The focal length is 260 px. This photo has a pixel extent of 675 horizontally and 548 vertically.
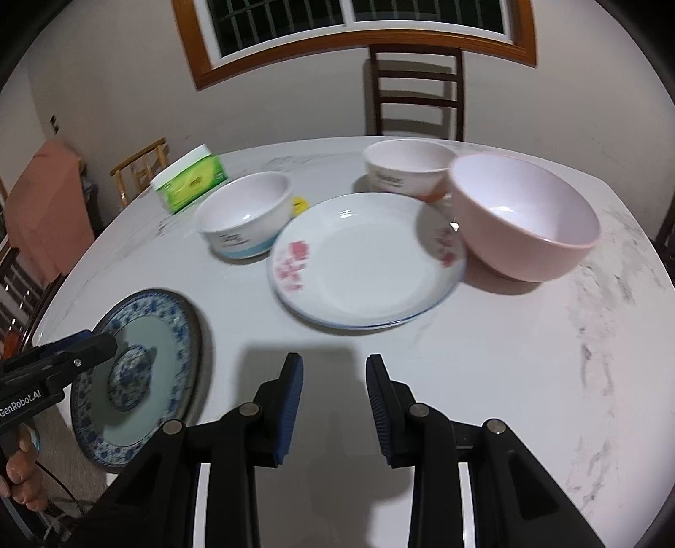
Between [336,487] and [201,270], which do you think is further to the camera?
[201,270]

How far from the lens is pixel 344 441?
0.483 ft

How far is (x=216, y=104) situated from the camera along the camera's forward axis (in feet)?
3.03

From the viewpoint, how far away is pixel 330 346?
0.19 metres

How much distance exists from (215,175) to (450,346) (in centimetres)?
48.9

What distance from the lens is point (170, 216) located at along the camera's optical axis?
40.8cm

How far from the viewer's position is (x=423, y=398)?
0.16 m

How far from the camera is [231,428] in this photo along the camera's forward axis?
0.215 ft

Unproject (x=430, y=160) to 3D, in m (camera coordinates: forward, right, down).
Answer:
(0.294, 0.128, -0.172)

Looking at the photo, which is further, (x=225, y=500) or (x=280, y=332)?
(x=280, y=332)

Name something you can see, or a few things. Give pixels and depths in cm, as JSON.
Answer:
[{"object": "white plate", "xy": [367, 270], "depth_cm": 23.8}]

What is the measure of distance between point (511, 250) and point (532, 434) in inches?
5.18

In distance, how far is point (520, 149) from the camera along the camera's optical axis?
0.79 metres

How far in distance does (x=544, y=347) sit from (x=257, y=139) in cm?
130.8

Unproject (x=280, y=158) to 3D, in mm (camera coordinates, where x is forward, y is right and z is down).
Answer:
(477, -108, -275)

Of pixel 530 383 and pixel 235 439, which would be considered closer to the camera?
pixel 235 439

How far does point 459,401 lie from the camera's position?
149 millimetres

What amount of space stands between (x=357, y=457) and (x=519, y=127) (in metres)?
1.26
